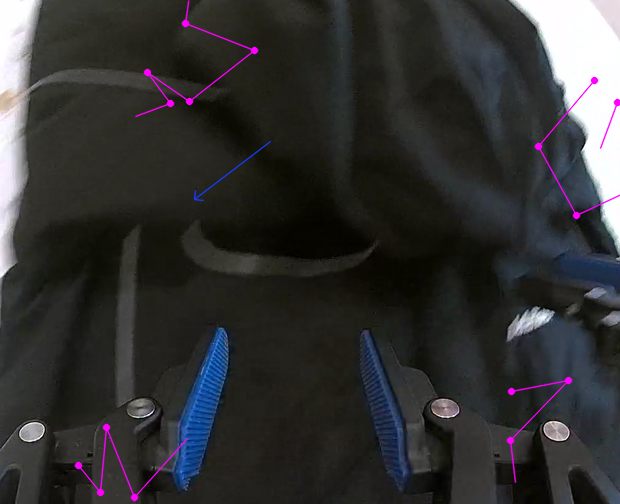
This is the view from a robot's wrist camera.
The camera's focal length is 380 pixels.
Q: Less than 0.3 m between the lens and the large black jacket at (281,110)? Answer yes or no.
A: Yes
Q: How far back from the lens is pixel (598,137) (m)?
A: Approximately 0.491 m
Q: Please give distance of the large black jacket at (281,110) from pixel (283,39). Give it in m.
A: Approximately 0.036 m
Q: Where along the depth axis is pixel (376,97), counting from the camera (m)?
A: Approximately 0.173 m
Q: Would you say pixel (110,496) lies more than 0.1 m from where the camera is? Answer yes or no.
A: No
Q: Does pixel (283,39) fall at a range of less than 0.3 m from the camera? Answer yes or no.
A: Yes
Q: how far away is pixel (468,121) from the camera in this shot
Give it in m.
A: Approximately 0.186 m
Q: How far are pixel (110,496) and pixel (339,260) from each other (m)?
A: Approximately 0.199 m
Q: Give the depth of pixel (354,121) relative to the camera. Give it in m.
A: Approximately 0.175 m
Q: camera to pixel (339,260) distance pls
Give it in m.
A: Approximately 0.236 m
